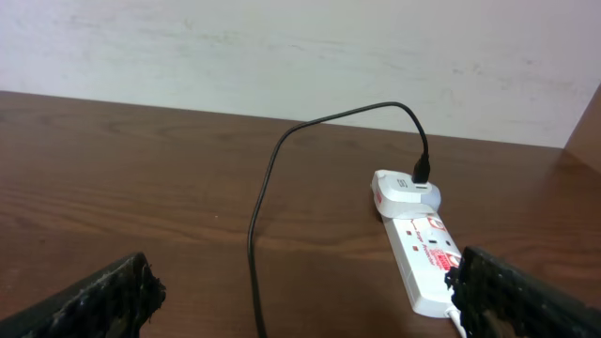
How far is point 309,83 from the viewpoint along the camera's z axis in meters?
0.578

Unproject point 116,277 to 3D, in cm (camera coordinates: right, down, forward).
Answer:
(-4.9, 3.0, 8.1)

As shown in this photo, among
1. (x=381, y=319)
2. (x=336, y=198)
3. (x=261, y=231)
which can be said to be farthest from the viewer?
(x=336, y=198)

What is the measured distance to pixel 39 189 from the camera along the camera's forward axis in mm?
364

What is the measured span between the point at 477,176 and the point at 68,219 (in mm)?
577

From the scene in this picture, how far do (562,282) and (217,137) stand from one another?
0.496 metres

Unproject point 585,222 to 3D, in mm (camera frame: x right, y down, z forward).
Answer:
(401, 77, 421)

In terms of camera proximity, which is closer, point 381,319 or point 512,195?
point 381,319

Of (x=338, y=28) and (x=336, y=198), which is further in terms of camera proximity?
(x=338, y=28)

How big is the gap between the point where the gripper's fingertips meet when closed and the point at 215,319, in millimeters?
186

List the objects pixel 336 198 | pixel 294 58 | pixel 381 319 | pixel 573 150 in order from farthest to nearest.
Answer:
pixel 573 150 → pixel 294 58 → pixel 336 198 → pixel 381 319

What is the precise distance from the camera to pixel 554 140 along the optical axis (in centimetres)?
62.9

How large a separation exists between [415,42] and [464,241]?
35.7 centimetres

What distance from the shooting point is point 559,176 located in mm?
530

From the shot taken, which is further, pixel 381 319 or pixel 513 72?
pixel 513 72

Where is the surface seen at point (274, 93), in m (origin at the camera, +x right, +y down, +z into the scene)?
(-0.045, -0.143, 0.589)

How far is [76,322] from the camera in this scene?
66 millimetres

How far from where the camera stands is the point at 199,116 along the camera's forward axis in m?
0.585

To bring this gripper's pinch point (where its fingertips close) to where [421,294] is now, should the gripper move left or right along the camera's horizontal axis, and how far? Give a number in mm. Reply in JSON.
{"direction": "right", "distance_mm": 107}

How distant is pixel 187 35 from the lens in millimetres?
538

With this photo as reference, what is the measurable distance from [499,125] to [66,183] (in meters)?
0.745

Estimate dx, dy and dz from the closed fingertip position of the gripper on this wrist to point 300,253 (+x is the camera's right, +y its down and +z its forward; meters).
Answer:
(0.004, 0.054, 0.222)

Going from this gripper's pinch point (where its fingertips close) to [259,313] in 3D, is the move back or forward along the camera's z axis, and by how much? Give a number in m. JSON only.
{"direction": "forward", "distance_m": 0.158}

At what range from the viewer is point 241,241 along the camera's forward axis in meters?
0.322

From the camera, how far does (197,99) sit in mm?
597

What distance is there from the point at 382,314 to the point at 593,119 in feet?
2.061

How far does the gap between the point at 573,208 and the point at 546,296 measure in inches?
20.79
